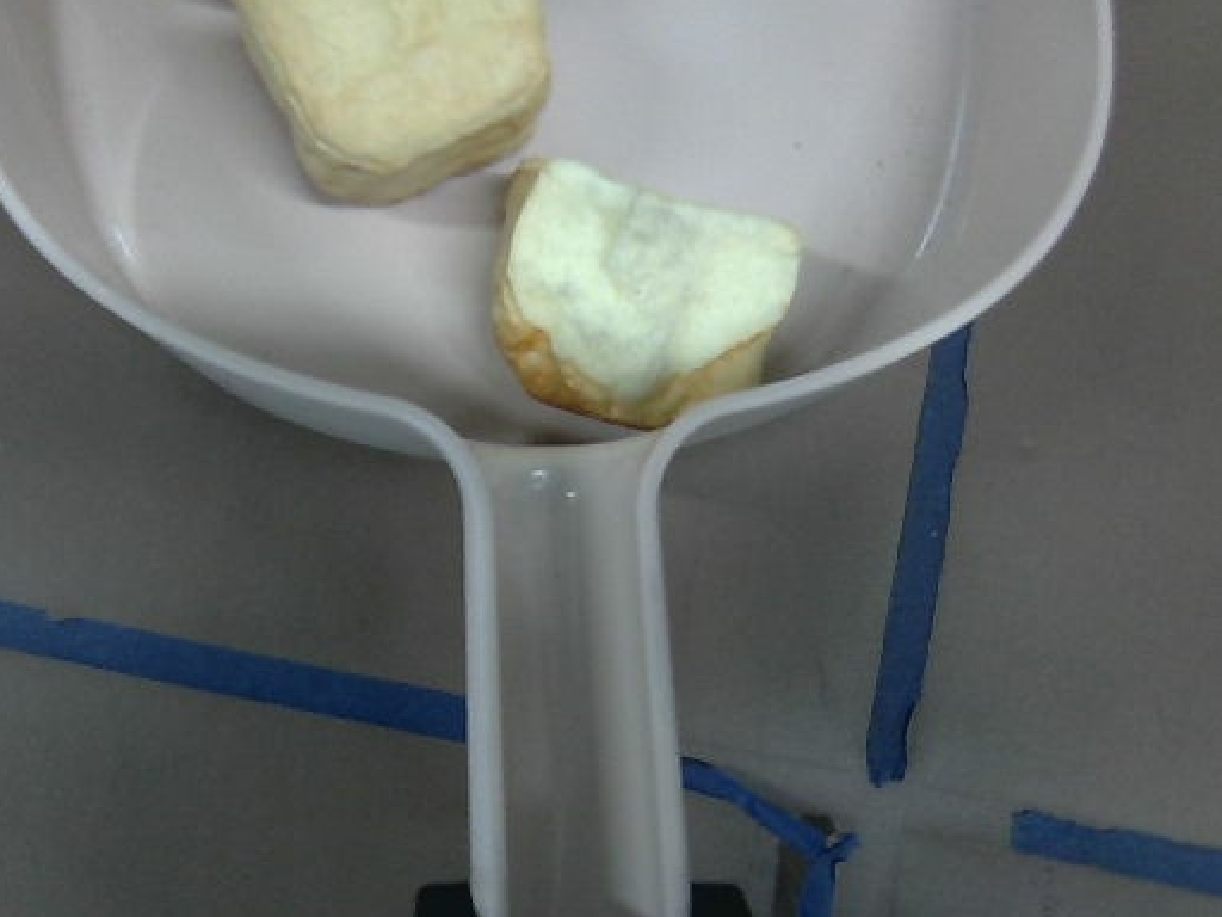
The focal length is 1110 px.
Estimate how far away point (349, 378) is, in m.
0.227
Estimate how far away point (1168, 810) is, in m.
0.239
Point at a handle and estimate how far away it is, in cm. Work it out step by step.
Pixel: (583, 891)
Endpoints: (470, 793), (678, 782)
Size in the image = √((678 - 470)² + (793 - 782)²) = 208 px
Physical size ≈ 2.8 cm
Distance from the camera = focal length × physical size / size in the image = 1110 × 2.8 / 208 = 14.9 cm
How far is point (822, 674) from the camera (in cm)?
24.2
